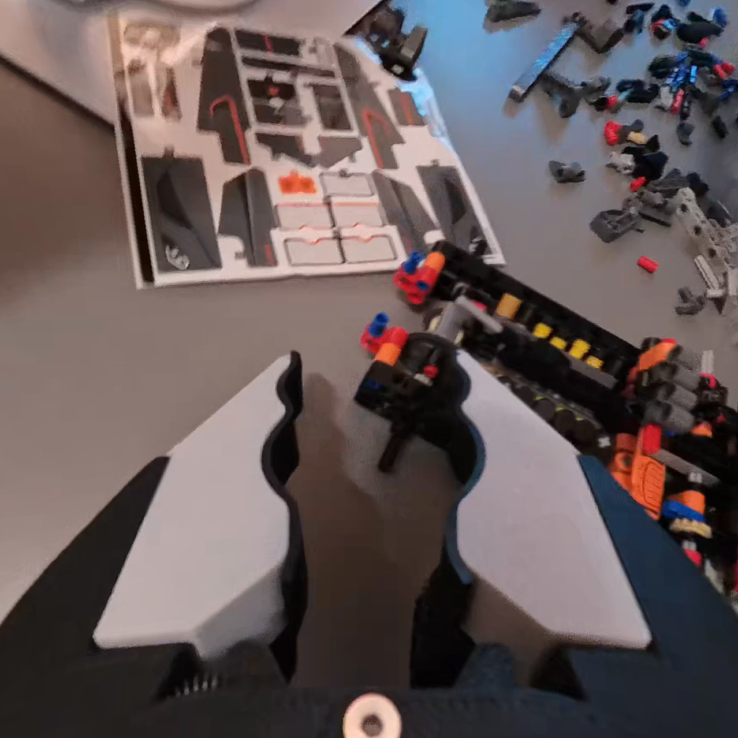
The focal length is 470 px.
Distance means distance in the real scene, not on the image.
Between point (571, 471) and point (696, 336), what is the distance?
0.691 feet

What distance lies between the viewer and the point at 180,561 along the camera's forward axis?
69mm

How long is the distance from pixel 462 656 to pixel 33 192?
227mm

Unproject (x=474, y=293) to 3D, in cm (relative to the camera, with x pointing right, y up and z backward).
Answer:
(4.2, 2.9, -18.6)

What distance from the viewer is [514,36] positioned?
0.320 meters

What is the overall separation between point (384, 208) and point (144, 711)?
20.9 centimetres

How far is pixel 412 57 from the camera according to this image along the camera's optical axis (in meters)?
0.266

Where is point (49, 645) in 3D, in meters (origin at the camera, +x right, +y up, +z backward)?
(-0.041, -0.036, -0.058)

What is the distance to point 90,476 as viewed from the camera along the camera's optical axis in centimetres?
14.5

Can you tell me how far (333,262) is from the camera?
20.2 cm

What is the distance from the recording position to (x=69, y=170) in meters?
0.191

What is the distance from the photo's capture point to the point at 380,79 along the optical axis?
0.859ft

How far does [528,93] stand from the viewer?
11.69 inches

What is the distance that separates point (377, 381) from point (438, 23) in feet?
0.863

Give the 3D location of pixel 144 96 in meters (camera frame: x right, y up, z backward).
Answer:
(-0.096, 0.115, -0.212)

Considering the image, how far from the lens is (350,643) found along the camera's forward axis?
14.2 cm
